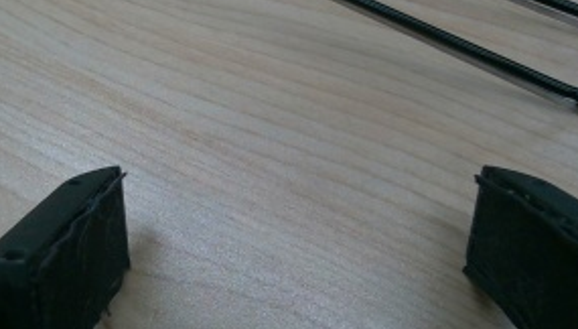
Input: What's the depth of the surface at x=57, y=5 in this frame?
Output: 13.8 cm.
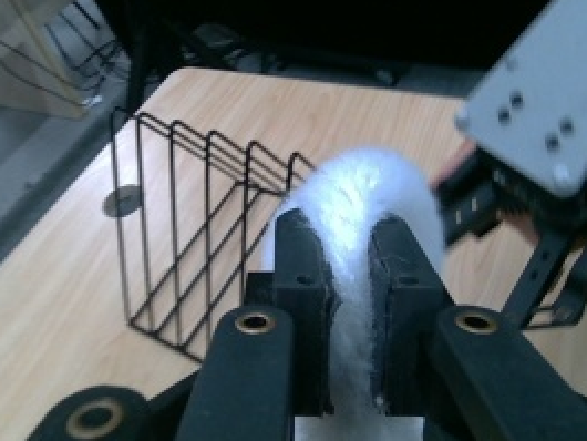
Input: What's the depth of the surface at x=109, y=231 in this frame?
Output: 51.6 cm.
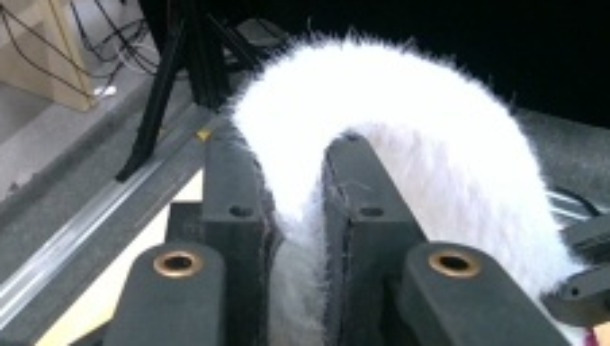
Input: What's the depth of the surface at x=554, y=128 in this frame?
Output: 151.0 cm.
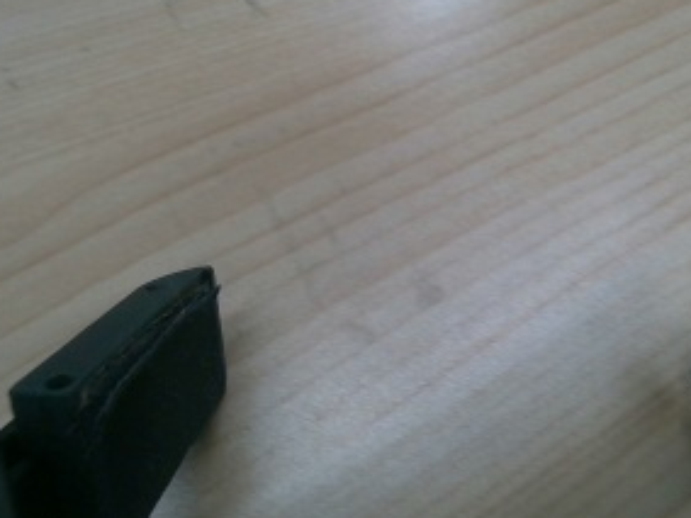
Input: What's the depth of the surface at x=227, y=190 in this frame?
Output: 12.1 cm.
